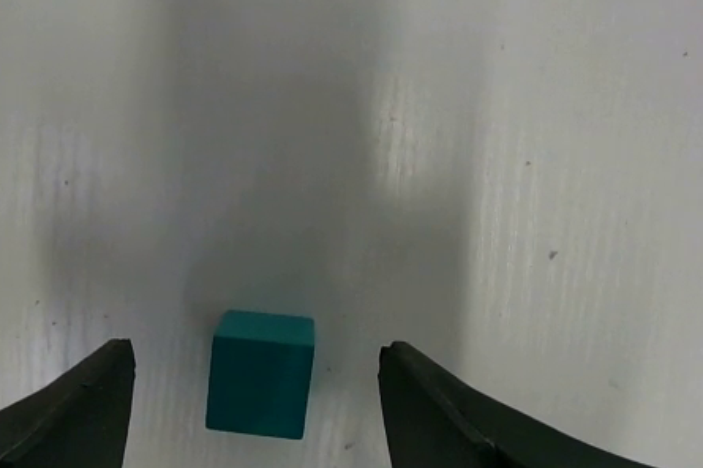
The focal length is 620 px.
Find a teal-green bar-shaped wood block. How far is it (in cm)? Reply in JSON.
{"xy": [263, 353], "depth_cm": 14.7}
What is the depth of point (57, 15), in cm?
16.0
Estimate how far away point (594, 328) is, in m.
0.16
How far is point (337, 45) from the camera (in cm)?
15.7
